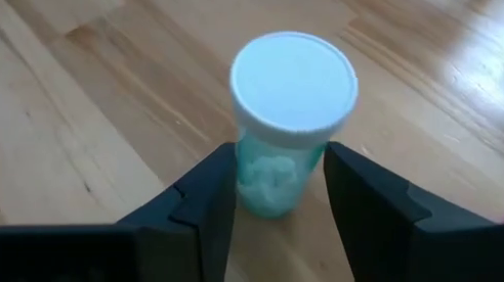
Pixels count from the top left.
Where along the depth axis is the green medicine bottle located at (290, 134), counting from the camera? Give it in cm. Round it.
7
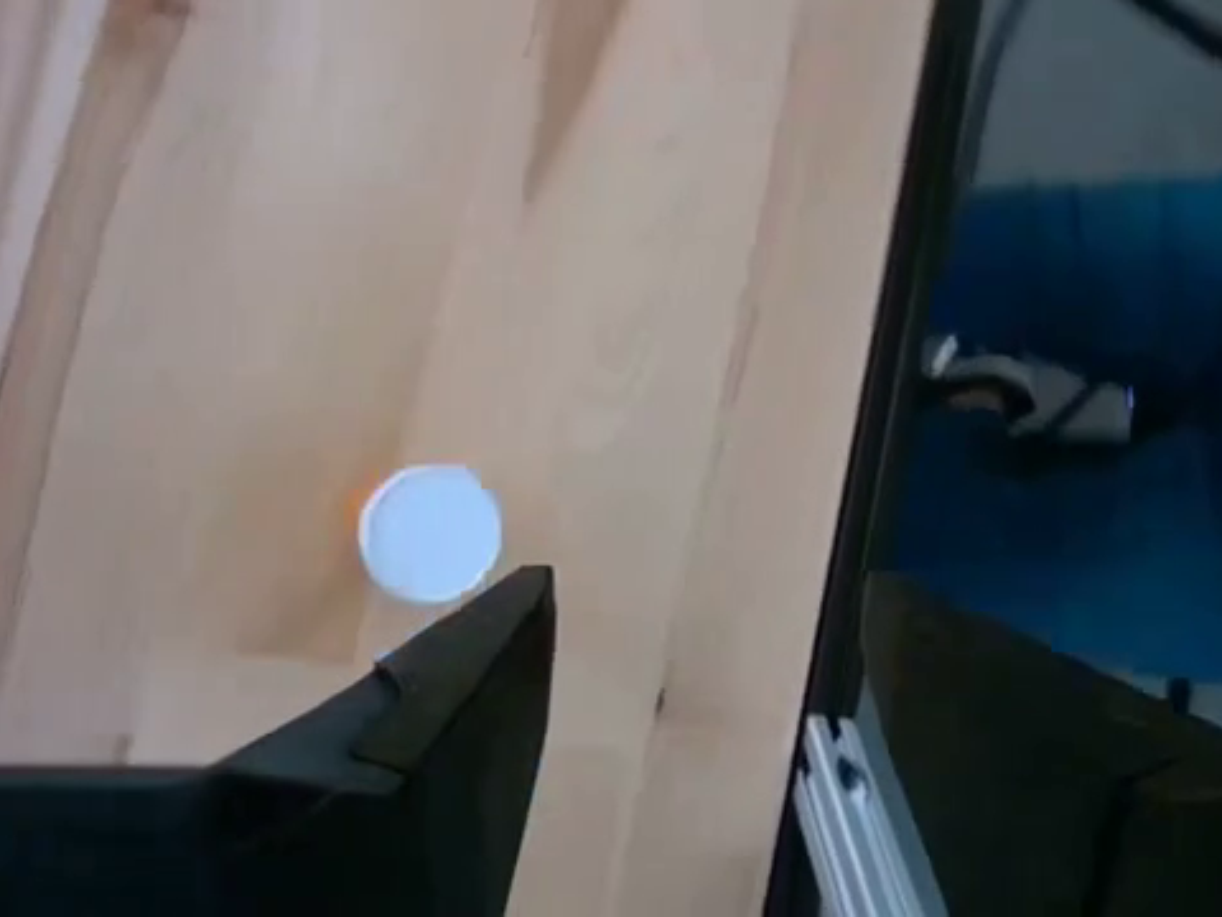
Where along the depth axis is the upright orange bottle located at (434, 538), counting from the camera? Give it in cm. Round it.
16
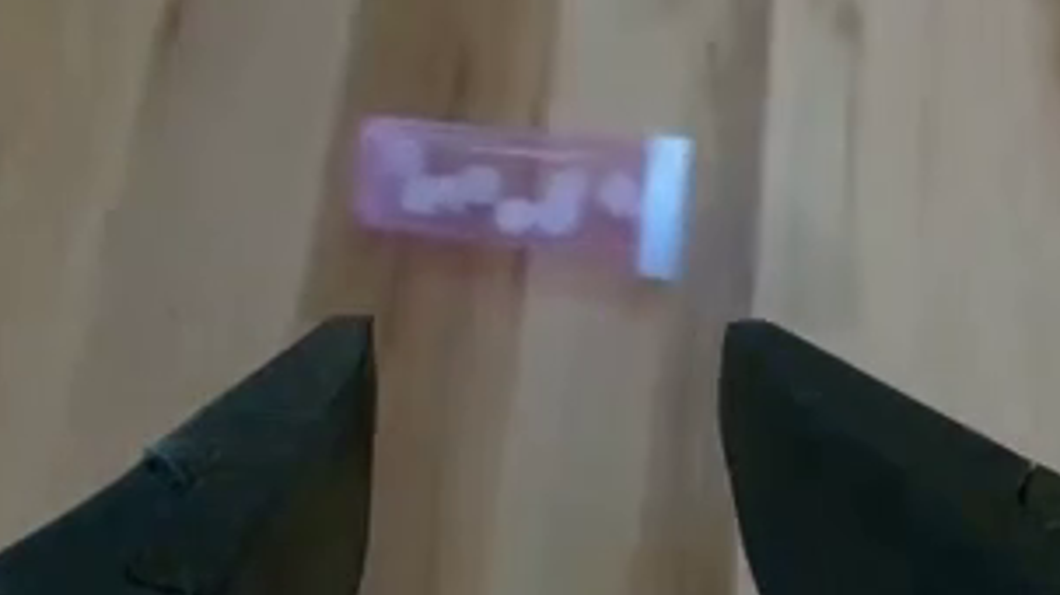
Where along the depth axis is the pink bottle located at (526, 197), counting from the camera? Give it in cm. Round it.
23
